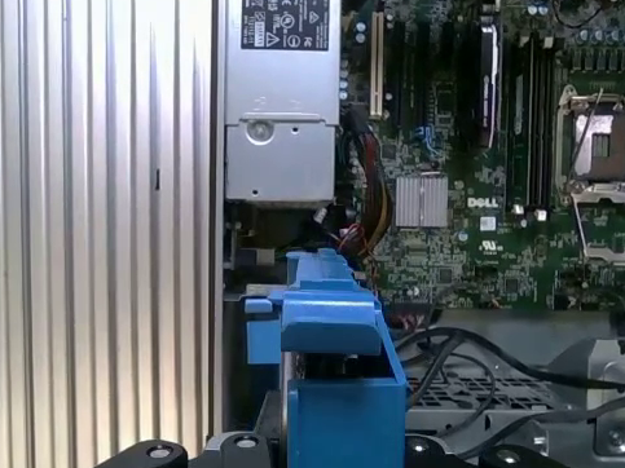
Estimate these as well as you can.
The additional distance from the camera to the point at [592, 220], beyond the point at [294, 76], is 16.1 centimeters.
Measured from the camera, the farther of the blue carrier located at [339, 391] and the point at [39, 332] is the point at [39, 332].
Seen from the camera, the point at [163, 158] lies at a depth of 45.8 centimeters.
